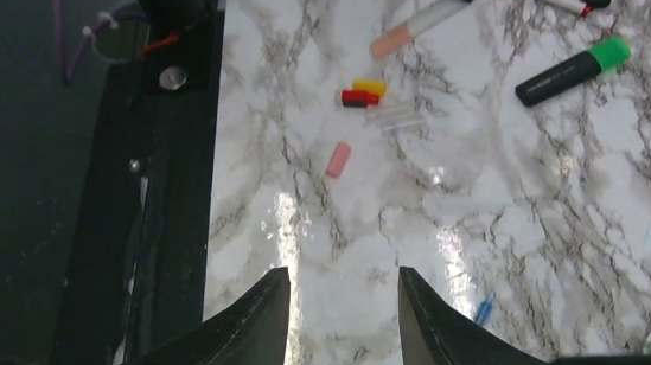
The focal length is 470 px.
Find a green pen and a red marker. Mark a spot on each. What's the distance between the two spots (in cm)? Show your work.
Green pen: at (611, 52), depth ≈ 41.2 cm
Red marker: at (576, 7), depth ≈ 45.0 cm
Gap across the image ≈ 5.9 cm
Depth gap = 45.0 − 41.2 = 3.8 cm
Total distance = √(gap across the image² + depth gap²) = √(5.9² + 3.8²) = 7.0 cm
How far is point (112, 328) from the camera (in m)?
0.368
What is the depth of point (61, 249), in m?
0.405
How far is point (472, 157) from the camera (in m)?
0.400
